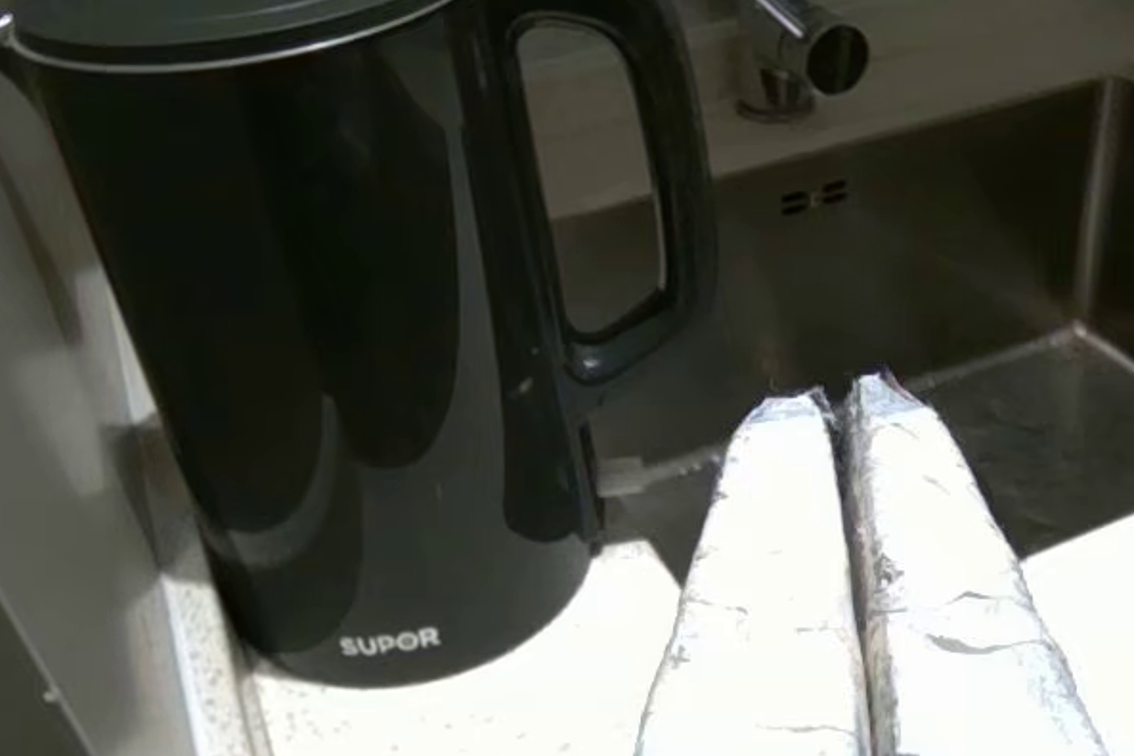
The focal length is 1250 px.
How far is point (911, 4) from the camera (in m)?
0.865
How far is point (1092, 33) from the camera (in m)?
0.890
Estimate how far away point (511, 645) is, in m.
0.441
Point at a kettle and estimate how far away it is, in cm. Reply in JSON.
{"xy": [257, 58], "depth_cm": 29.8}
